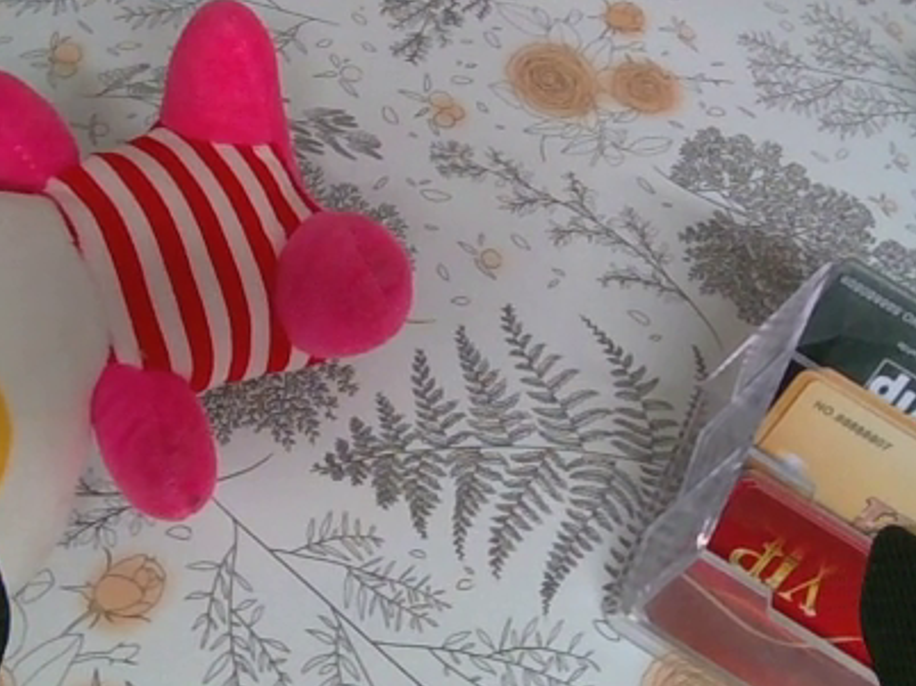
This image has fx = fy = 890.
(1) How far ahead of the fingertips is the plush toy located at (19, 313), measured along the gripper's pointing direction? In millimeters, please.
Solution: 108 mm
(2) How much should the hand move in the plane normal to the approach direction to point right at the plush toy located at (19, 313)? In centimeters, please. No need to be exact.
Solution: Left 9 cm, down 3 cm
